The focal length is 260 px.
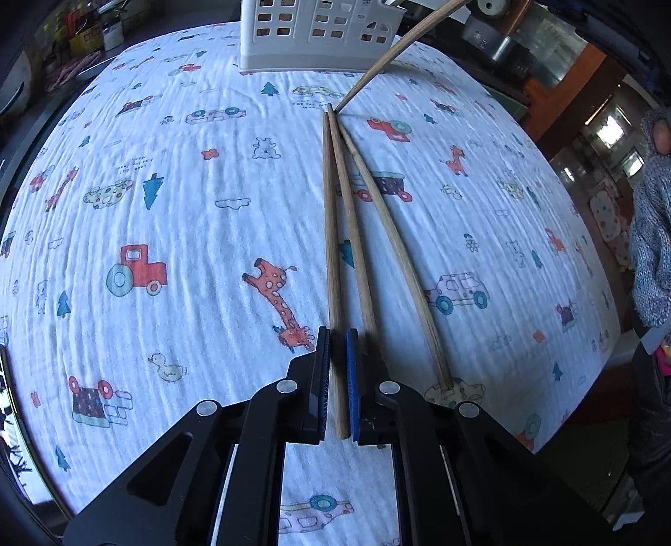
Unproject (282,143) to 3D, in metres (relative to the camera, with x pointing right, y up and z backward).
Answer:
(-0.043, 0.097, -0.176)

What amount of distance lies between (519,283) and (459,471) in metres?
0.176

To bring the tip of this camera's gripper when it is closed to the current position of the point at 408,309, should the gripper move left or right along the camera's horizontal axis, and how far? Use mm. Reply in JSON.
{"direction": "right", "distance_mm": 40}

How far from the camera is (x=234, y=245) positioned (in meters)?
0.137

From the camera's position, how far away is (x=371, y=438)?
6.5 cm

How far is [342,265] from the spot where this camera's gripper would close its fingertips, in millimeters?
42

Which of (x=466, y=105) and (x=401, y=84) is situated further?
(x=466, y=105)

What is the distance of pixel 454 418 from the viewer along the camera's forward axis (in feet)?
0.210

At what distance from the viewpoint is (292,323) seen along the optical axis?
0.128m

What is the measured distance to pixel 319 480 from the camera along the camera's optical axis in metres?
0.097

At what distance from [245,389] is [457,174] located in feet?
0.767

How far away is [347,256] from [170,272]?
4.05 inches

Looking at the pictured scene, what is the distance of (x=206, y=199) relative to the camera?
0.145m

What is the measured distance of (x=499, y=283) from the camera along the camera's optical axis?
168mm

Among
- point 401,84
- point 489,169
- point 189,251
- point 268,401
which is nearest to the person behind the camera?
point 268,401

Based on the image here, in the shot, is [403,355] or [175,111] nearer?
[403,355]

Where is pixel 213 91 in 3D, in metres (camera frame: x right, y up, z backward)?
(-0.127, 0.183, -0.193)

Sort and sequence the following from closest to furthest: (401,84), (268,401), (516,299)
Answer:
(268,401)
(516,299)
(401,84)

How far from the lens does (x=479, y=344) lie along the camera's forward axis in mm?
145

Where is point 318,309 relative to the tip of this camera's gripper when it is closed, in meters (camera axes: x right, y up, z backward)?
(-0.010, 0.015, -0.003)

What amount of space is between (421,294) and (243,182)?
0.436 feet

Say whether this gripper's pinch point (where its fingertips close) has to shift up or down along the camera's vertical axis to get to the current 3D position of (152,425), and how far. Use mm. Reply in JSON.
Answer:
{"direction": "down", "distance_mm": 43}

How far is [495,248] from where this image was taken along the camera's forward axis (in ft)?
0.596

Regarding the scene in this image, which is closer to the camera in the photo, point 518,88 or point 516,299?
point 516,299

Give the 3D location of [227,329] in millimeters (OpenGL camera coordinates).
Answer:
(-56, -29, -119)

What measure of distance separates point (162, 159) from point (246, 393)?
174 millimetres

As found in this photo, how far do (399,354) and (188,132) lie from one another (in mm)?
225
